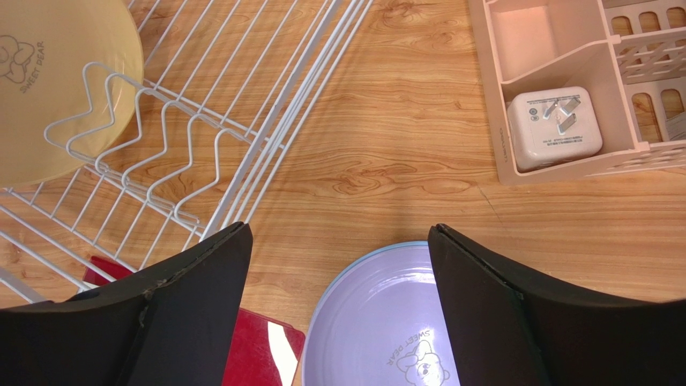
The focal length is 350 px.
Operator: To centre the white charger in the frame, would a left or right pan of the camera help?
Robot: right
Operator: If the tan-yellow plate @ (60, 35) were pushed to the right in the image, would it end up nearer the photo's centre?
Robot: yes
